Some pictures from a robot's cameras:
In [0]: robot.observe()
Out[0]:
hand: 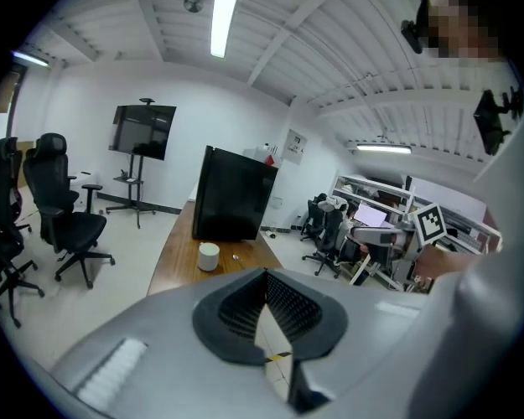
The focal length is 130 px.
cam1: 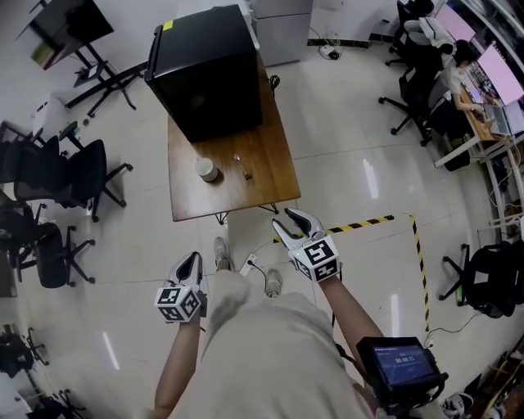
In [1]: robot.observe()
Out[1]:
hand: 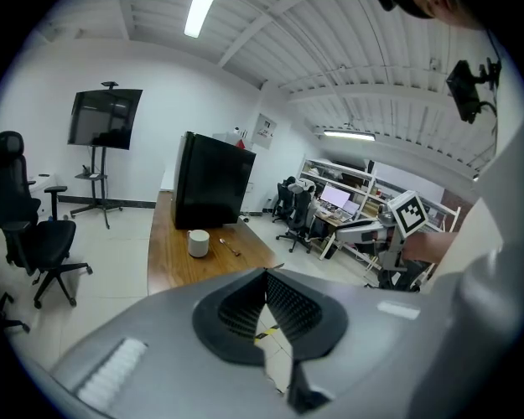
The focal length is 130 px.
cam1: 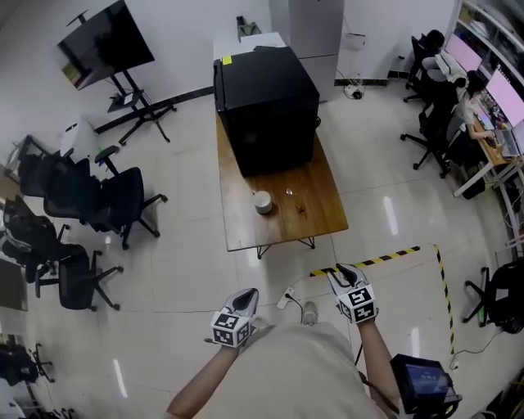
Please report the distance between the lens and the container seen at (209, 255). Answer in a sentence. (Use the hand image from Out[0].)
The camera is separated from the container seen at (209, 255) by 1.4 feet.

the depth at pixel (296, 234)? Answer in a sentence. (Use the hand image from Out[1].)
Measured from the camera, pixel (296, 234) is 7.5 feet away.

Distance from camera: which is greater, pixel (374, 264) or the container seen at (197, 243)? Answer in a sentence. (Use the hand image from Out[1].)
For pixel (374, 264) versus the container seen at (197, 243), the deeper object is pixel (374, 264).

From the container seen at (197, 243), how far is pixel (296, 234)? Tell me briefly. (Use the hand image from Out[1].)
Straight-line distance, the container seen at (197, 243) to pixel (296, 234): 6.8 feet.

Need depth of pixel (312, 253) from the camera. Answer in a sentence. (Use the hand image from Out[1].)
The camera sees pixel (312, 253) at a depth of 7.3 feet.

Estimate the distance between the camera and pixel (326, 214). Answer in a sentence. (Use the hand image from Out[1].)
Relative to the camera, pixel (326, 214) sits at a depth of 6.6 feet.

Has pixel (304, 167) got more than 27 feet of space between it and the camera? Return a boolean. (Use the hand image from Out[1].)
False

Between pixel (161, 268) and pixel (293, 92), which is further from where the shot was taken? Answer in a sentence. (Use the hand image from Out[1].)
Between pixel (293, 92) and pixel (161, 268), the object deeper in the scene is pixel (293, 92).

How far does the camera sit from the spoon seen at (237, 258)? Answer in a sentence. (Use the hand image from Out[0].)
The distance between the lens and the spoon seen at (237, 258) is 2.0 feet.

